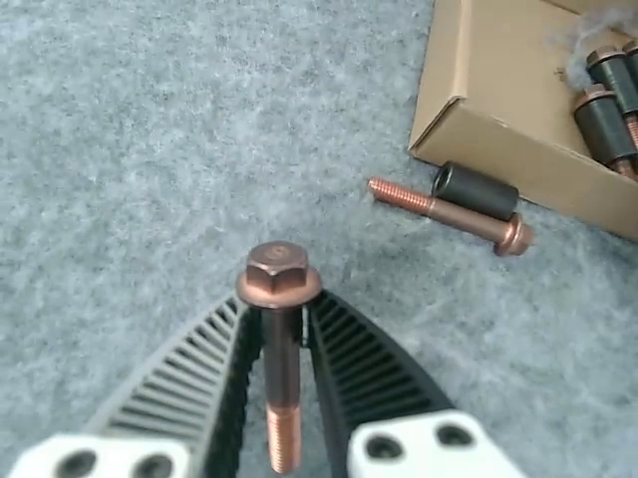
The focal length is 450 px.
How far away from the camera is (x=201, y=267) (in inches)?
6.48

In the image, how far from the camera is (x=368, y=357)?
9.9 cm

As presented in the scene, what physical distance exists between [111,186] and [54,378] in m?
0.071

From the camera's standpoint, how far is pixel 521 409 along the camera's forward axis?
168mm

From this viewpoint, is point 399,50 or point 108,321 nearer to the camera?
point 108,321

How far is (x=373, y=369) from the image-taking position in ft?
0.313

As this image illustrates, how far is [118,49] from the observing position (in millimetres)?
194

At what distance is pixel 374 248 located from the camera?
18.4 cm

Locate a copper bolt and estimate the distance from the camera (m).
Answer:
(280, 349), 0.120 m

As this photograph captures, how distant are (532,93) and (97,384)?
254 mm

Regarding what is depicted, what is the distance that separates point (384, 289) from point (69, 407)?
11.5 cm

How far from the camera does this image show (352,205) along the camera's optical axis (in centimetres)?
18.9

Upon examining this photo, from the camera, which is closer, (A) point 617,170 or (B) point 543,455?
(B) point 543,455

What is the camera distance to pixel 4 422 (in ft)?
0.446

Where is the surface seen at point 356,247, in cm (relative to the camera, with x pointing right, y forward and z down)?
(1.5, 18.2, 0.2)

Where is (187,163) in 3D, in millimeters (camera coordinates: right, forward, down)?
(-53, 181, -32)

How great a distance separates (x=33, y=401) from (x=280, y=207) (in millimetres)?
106

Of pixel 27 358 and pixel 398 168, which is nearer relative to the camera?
pixel 27 358
